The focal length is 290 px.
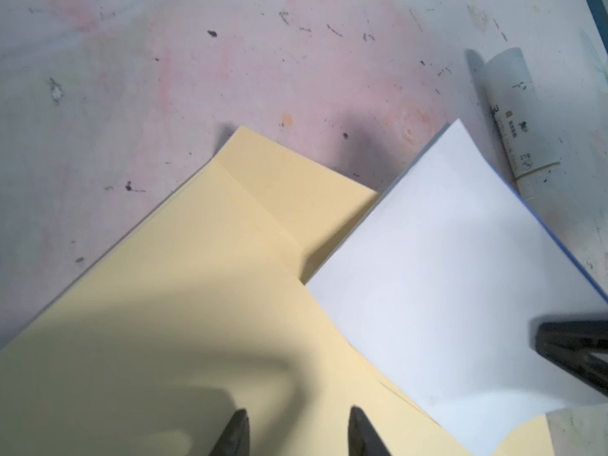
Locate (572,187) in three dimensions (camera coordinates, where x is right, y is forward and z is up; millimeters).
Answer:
(240, 267, 33)

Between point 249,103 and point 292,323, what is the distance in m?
0.09

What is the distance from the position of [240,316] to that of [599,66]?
0.53 meters

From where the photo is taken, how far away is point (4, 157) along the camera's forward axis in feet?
0.28

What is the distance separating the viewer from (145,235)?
0.10 m

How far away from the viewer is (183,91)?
0.12 m

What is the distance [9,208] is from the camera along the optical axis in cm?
8.3

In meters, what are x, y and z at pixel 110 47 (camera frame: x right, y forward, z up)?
(-0.072, 0.110, 0.062)

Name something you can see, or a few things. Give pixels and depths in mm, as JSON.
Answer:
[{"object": "envelope", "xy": [164, 331], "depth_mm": 90}]

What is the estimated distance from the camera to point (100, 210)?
0.09 m

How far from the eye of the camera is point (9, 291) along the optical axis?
3.03 inches

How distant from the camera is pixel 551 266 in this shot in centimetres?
11.4

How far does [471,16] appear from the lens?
0.834ft

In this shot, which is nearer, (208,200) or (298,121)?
(208,200)

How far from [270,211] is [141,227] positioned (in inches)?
1.89

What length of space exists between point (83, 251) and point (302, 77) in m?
0.12

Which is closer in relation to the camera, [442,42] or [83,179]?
[83,179]

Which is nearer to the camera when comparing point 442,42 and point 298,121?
point 298,121
